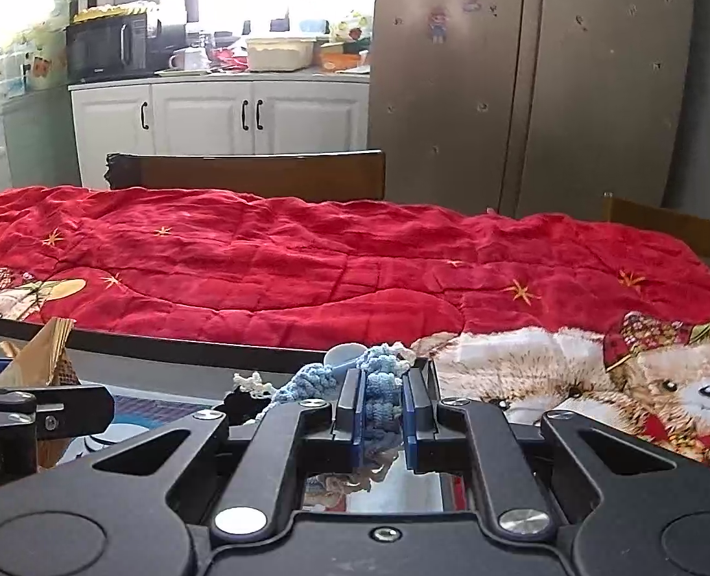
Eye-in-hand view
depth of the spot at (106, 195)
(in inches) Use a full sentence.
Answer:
In this image, the depth of the spot at (106, 195) is roughly 21.0 in.
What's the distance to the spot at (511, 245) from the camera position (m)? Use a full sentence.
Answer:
The estimated depth of the spot at (511, 245) from the camera is 0.452 m.
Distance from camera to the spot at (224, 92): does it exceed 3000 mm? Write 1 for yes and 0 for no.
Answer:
0
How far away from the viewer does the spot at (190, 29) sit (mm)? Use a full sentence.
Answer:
The z-distance from the camera to the spot at (190, 29) is 1823 mm.
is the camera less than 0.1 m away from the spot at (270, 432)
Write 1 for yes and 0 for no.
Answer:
1
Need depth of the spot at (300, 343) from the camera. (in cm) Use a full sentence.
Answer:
The distance between the lens and the spot at (300, 343) is 32.2 cm.
